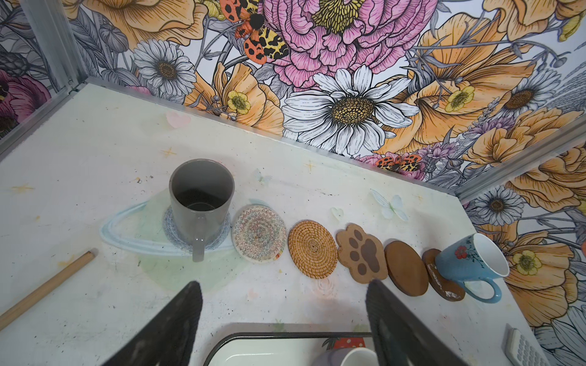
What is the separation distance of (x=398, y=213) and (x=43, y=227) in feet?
2.32

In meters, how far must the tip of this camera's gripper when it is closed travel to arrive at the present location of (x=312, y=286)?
0.31

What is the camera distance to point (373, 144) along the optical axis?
0.62m

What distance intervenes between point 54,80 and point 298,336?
671 mm

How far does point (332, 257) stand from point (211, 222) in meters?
0.26

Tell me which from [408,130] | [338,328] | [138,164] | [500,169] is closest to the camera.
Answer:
[338,328]

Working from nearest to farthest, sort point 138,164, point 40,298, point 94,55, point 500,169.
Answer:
point 40,298 < point 138,164 < point 94,55 < point 500,169

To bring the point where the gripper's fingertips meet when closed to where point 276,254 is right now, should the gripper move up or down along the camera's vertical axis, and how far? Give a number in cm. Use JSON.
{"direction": "down", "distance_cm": 8.1}

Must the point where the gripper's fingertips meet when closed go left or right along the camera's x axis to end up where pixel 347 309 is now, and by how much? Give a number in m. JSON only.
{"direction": "right", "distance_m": 0.113}

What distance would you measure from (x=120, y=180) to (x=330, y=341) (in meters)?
0.43

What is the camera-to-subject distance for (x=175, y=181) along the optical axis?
27.0 centimetres

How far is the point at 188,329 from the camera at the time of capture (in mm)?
82

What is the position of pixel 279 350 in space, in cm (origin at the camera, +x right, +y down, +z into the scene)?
(-0.9, 23.3, 29.4)

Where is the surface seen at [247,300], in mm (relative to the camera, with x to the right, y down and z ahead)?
(-60, 182, 321)

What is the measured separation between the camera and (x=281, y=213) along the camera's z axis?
0.43 m

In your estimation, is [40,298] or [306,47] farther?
[306,47]

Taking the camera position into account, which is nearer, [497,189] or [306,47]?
[306,47]

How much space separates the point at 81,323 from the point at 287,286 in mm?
270

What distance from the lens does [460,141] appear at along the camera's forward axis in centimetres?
60.0

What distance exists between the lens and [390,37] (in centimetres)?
40.9

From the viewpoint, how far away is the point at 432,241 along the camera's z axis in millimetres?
554

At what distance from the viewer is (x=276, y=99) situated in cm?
51.4

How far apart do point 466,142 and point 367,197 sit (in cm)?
34.6

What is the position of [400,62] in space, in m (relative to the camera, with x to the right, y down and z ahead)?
(0.249, -0.229, 0.443)

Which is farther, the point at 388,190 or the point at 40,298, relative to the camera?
the point at 388,190

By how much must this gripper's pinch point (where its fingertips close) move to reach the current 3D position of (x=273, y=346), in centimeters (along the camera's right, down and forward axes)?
(-1.6, 17.4, 19.7)

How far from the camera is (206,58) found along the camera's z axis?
0.45 metres
